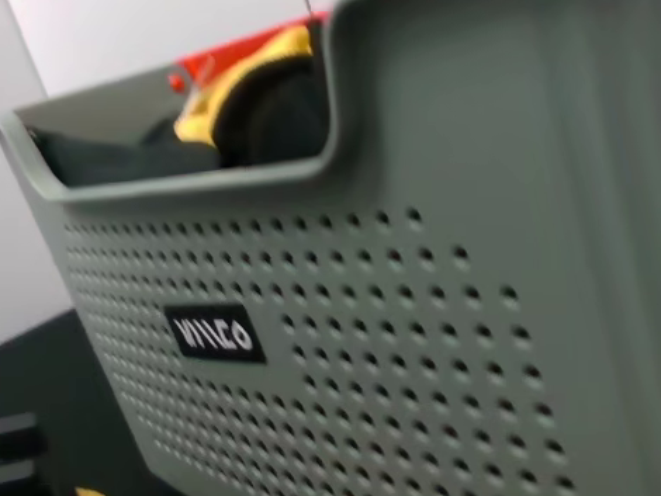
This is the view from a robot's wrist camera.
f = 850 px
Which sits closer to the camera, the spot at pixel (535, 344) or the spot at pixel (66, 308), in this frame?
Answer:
spot at pixel (535, 344)
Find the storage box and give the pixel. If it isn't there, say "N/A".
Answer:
(473, 363)
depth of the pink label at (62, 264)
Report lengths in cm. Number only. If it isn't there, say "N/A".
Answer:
N/A
